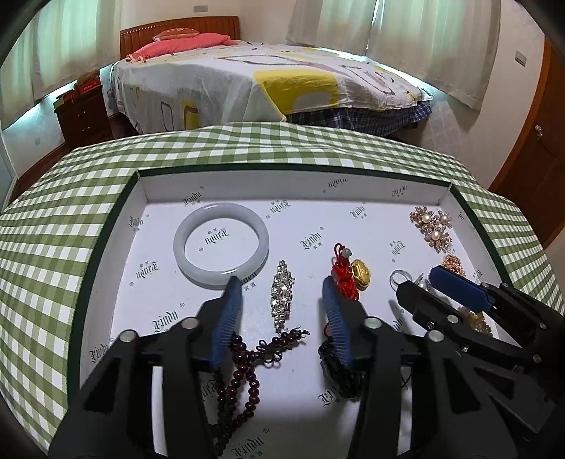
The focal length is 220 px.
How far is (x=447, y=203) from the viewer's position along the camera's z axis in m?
0.203

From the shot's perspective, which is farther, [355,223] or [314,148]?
[314,148]

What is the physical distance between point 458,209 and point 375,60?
157.7 cm

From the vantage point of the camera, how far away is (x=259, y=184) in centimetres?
17.7

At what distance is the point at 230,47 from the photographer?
3.494 feet

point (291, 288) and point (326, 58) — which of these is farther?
point (326, 58)

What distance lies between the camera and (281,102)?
0.333 meters

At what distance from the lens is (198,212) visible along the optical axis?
16.2cm

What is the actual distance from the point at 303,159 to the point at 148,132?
2.930 ft

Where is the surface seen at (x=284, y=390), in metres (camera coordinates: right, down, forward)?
(0.001, 0.089, 0.096)

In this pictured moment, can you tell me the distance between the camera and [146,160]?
218 millimetres

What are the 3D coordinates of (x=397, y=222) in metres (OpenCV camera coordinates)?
(0.110, -0.005, 0.188)

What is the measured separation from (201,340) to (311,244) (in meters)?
0.110

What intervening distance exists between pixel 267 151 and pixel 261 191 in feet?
0.249

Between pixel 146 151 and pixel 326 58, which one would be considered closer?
pixel 146 151

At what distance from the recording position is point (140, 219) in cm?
15.9

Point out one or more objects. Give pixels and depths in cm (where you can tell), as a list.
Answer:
- shallow white printed box (141, 198): 16.1 cm
- gingham-covered bench (53, 230)
- rhinestone brooch (281, 295): 13.3 cm

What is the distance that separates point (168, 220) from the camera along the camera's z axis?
0.162m
